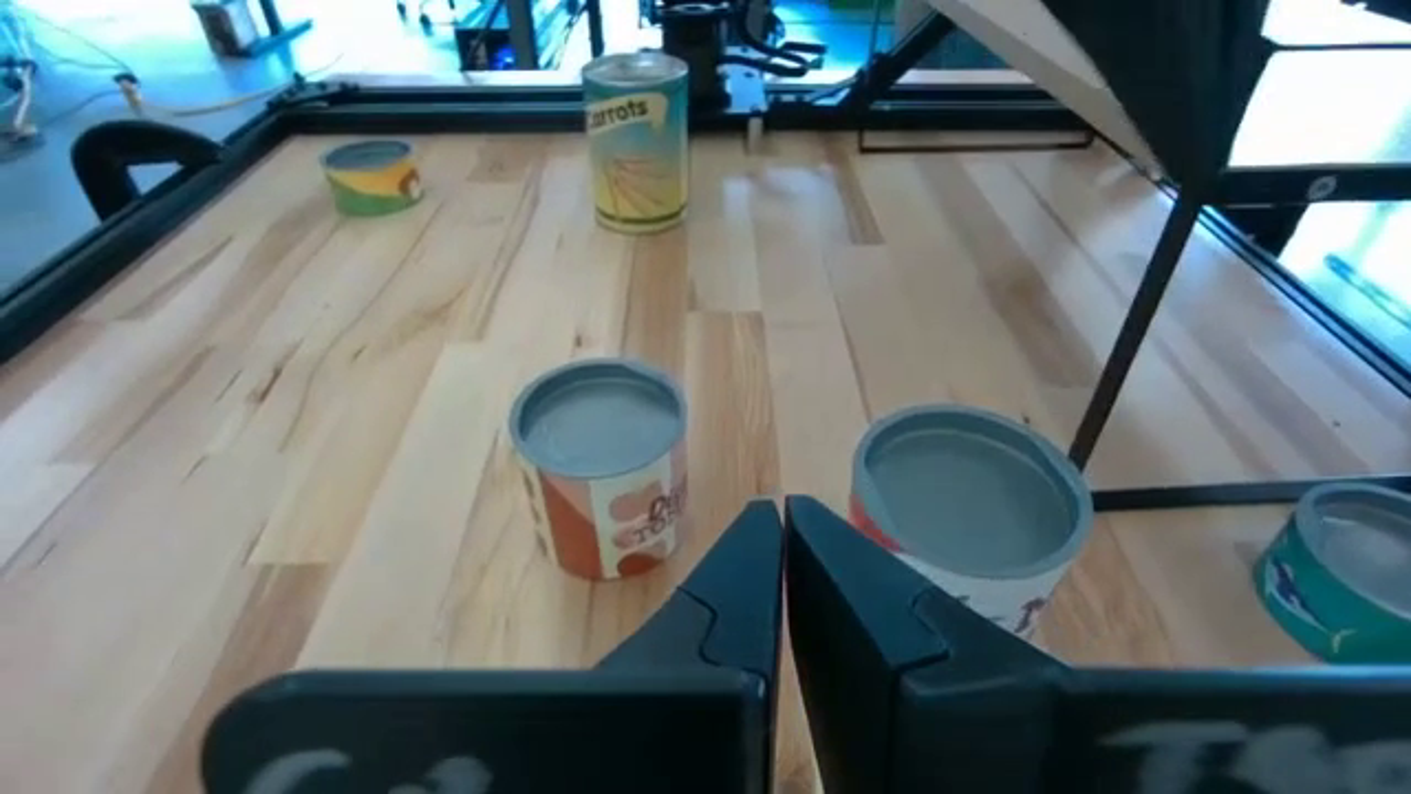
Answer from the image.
- Exceeds 4 cm in width: the yellow-green can at pixel [633, 80]? Answer yes or no.
- yes
- Depth reading at the yellow-green can at pixel [633, 80]? Tell me briefly.
- About 43 cm from the camera.
- longest dimension the yellow-green can at pixel [633, 80]
Tell me briefly.
- 11 cm.
